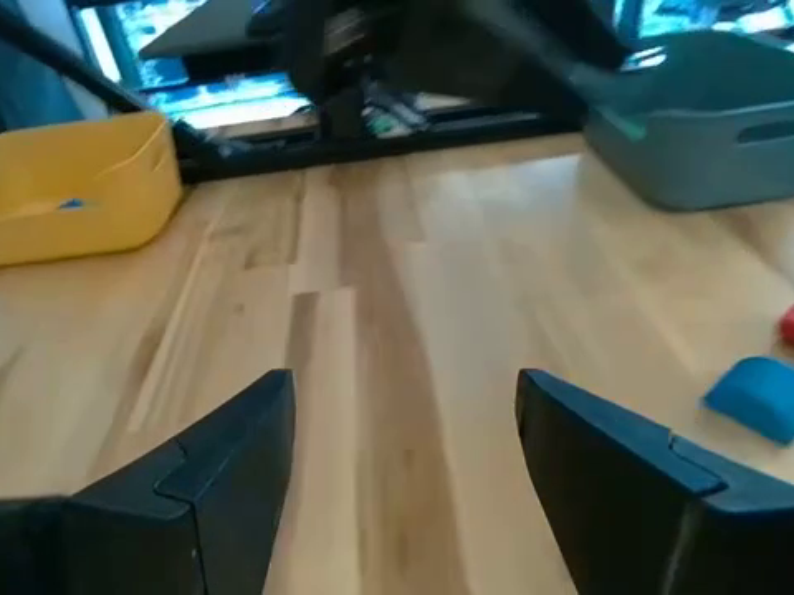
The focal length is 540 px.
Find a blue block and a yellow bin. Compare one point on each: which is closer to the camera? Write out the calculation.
Blue block: pixel (765, 394), depth ≈ 24.4 cm
Yellow bin: pixel (70, 192), depth ≈ 54.7 cm
Comparison: 24.4 < 54.7
Closer: blue block
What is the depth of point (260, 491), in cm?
8.2
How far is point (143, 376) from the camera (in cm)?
33.6
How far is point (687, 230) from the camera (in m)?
0.382
